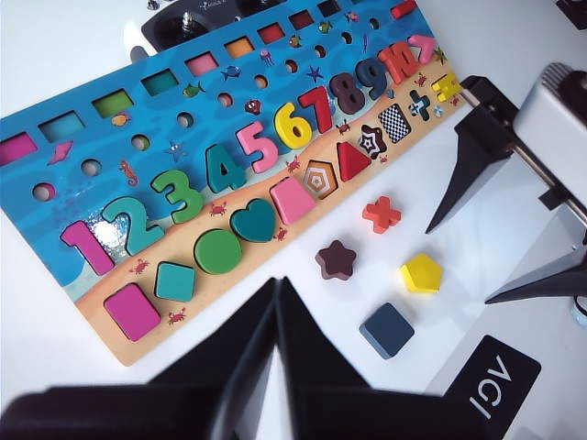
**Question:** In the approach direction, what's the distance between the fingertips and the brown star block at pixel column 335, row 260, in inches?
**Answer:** 7.2 inches in the pointing direction.

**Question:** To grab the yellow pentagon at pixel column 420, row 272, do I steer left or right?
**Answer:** The answer is right.

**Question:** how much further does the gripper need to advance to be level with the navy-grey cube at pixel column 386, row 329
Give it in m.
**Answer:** I'd say 0.154 meters.

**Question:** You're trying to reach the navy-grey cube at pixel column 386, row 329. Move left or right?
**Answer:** I'd say right.

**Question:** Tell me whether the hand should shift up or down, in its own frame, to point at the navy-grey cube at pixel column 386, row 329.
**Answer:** In the tool frame, pointing straight at the navy-grey cube at pixel column 386, row 329 requires the gripper to move down.

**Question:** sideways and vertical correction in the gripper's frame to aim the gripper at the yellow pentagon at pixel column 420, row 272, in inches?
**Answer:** The sideways and vertical offset from the gripper's axis to the yellow pentagon at pixel column 420, row 272 is 4.1 inches right and 5.0 inches down.

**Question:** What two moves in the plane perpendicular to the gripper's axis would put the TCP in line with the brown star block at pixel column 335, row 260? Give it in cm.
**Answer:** The gripper should go 2.7 centimeters right and 10.6 centimeters down.

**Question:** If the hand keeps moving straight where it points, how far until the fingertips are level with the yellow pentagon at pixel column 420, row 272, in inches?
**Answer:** Around 7.8 inches forward.

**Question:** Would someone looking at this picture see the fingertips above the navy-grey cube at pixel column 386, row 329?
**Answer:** Yes.

